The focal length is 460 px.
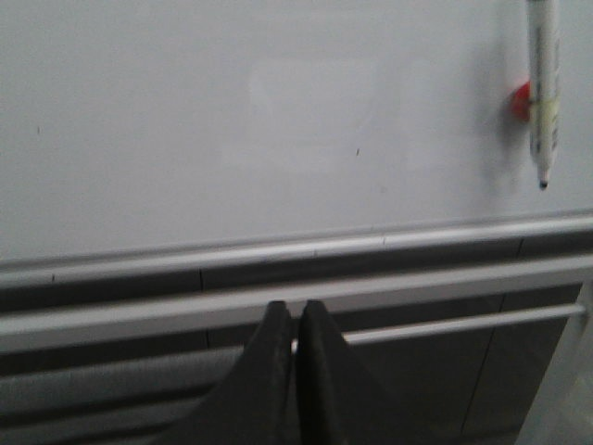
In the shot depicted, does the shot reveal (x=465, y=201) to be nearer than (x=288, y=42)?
No

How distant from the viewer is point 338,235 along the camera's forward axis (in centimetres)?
27.3

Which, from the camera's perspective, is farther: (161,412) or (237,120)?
(161,412)

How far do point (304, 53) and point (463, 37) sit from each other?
8.8 centimetres

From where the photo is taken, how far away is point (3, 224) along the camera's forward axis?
23.4cm

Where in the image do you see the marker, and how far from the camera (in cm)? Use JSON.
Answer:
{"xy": [544, 93], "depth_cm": 25.2}

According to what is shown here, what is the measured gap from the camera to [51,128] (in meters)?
0.22

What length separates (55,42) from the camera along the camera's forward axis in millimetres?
200

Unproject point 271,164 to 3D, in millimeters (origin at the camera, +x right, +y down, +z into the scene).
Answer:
(-14, -22, 251)

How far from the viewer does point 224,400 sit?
7.1 centimetres

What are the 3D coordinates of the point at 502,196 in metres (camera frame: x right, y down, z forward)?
(0.136, -0.005, 0.305)

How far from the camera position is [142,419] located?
1.051 ft

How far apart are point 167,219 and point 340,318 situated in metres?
0.14

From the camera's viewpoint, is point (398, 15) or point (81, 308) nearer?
point (398, 15)

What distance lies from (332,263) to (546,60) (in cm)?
16.5

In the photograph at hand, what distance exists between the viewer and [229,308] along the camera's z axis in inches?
11.48

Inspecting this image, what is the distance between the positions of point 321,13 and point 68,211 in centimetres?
16.3

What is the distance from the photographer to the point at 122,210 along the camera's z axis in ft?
0.80
